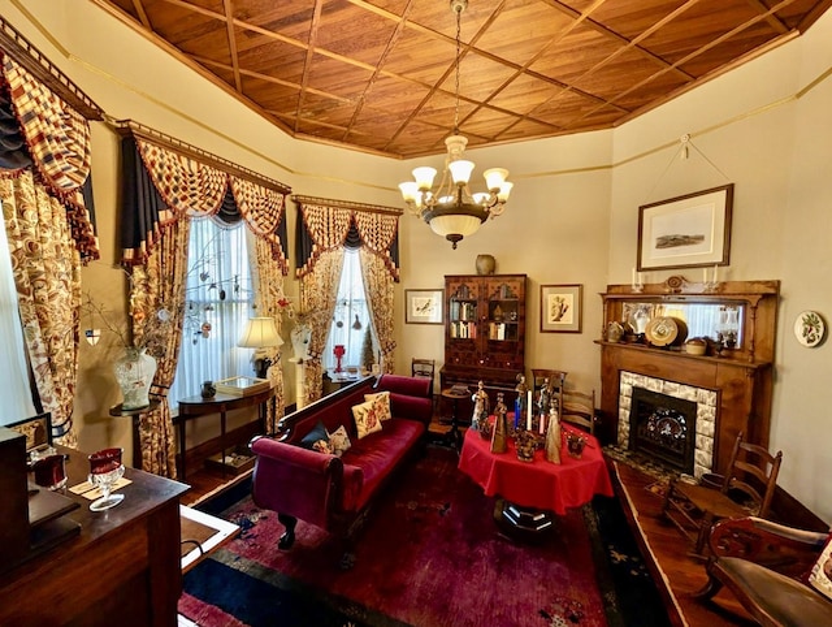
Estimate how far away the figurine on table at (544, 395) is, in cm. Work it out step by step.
Edge pixels: (547, 377), (543, 413)
Real span ≈ 32.4 cm
Span in the image = √((547 - 543)² + (413 - 377)²) = 36 px
Focal length ≈ 350 px
Distance = focal length · real span / span in the image = 350 · 32.4 / 36 = 315.0 cm
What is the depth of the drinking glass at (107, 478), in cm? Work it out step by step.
Edge pixels: (106, 449), (107, 509)
Real span ≈ 23.2 cm
Span in the image = √((107 - 106)² + (509 - 449)²) = 60 px
Distance = focal length · real span / span in the image = 350 · 23.2 / 60 = 135.3 cm
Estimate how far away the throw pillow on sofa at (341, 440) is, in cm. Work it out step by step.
Edge pixels: (342, 425), (339, 457)
Real span ≈ 28.0 cm
Span in the image = √((342 - 339)² + (457 - 425)²) = 32 px
Distance = focal length · real span / span in the image = 350 · 28.0 / 32 = 306.2 cm
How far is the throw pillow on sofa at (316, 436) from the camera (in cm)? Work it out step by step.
Edge pixels: (299, 444), (331, 444)
Real span ≈ 24.9 cm
Span in the image = 331 - 299 = 32 px
Distance = focal length · real span / span in the image = 350 · 24.9 / 32 = 272.3 cm
